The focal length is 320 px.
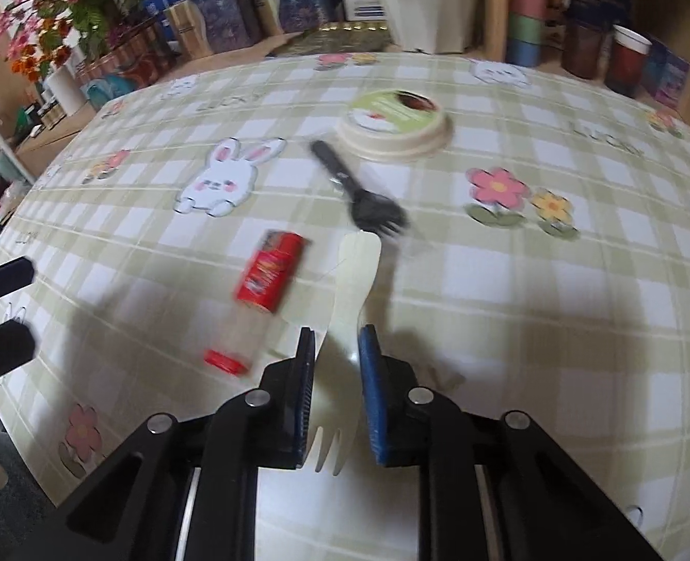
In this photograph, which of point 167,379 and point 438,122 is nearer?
point 167,379

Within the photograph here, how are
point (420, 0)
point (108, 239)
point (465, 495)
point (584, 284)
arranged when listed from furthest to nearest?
1. point (420, 0)
2. point (108, 239)
3. point (584, 284)
4. point (465, 495)

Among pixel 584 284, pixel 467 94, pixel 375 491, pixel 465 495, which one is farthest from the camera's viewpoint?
pixel 467 94

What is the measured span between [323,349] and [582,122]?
313mm

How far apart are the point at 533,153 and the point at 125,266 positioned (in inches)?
12.83

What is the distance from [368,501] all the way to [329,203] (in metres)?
0.168

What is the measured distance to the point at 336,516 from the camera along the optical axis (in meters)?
0.109

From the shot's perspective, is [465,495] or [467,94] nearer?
[465,495]

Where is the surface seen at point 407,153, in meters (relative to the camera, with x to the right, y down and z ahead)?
(0.044, -0.088, 0.206)

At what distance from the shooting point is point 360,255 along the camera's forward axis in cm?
15.8

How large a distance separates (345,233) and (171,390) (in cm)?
13.4

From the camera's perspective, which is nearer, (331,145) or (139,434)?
(139,434)

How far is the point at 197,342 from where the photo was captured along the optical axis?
160 mm

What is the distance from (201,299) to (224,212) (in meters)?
0.069

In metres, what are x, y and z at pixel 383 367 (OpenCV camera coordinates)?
(0.012, 0.027, 0.097)

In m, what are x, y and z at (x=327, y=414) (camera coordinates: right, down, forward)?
(-0.007, 0.060, 0.132)

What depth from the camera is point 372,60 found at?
0.315 meters

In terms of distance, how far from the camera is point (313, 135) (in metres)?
0.242

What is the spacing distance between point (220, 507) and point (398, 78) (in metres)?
0.354

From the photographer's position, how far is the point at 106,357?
161 mm

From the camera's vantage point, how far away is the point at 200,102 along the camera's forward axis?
330 millimetres

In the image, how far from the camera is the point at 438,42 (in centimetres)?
34.8

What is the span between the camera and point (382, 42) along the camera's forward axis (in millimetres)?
423
